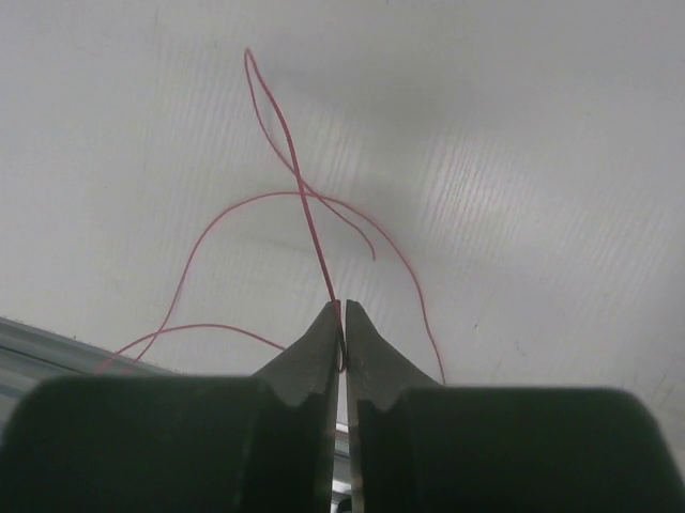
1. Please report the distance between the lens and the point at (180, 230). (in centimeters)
23.8 centimeters.
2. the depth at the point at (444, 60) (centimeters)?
20.0 centimeters.
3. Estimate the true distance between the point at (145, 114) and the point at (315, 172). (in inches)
3.8 inches.
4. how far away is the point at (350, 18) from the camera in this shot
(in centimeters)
20.0 centimeters.
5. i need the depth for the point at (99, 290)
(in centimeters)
25.5 centimeters.
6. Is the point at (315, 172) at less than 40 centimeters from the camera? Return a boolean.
True
